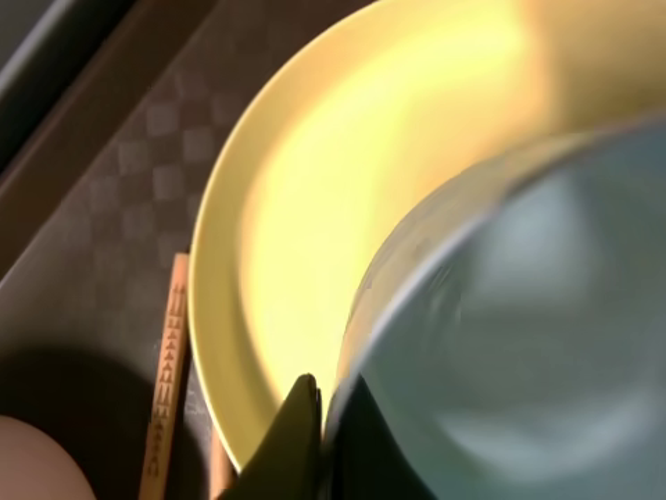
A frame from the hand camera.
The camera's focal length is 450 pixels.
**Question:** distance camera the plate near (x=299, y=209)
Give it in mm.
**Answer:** approximately 151 millimetres

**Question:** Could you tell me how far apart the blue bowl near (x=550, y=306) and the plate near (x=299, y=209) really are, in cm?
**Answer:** approximately 8.2 centimetres

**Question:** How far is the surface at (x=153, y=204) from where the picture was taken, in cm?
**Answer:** approximately 16.2 centimetres

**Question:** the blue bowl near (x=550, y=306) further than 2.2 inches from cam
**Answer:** yes

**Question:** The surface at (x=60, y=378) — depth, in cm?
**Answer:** approximately 15.8 centimetres

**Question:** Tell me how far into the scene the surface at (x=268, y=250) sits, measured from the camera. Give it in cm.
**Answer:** approximately 14.9 centimetres

